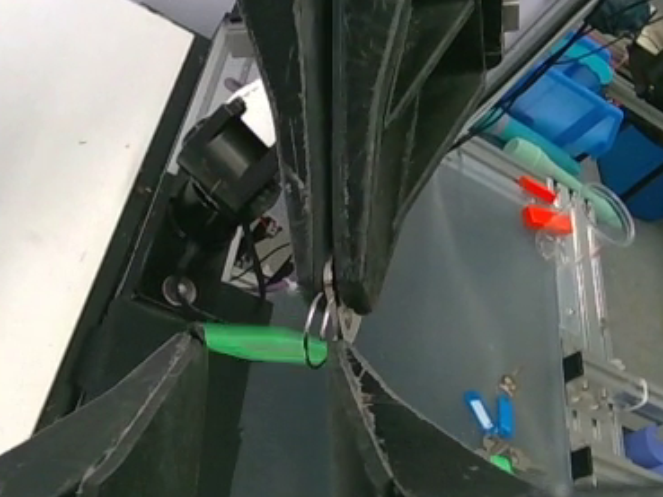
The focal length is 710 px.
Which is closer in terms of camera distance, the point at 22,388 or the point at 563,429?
the point at 22,388

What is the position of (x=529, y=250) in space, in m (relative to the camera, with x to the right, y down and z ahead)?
(0.251, 0.003, 0.921)

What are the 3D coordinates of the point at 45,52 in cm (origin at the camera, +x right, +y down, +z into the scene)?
(-27.6, -18.9, 66.9)

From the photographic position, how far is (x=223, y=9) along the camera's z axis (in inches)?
32.42

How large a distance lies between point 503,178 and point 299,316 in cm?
42.8

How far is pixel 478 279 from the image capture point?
2.759 ft

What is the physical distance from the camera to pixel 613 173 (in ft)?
6.46

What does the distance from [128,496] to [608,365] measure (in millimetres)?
850

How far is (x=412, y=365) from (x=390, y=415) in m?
0.63

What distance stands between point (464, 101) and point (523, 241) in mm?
773

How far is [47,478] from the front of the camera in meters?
0.07

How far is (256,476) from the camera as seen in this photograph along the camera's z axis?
57.1 centimetres

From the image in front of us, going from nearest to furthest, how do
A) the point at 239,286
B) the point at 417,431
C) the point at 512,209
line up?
the point at 417,431 < the point at 239,286 < the point at 512,209

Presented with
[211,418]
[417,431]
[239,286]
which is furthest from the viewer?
[239,286]

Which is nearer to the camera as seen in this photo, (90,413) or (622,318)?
(90,413)

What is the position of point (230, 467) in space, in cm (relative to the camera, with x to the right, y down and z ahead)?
(-8.2, 17.7, 56.2)

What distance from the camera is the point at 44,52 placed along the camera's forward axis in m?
0.67

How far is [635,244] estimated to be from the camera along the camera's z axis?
2684 mm

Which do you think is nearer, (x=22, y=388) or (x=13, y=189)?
(x=22, y=388)

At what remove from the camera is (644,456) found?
81.9 centimetres

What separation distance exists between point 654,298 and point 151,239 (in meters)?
2.34

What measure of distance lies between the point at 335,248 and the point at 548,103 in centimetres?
100.3

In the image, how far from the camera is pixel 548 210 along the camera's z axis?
37.73 inches
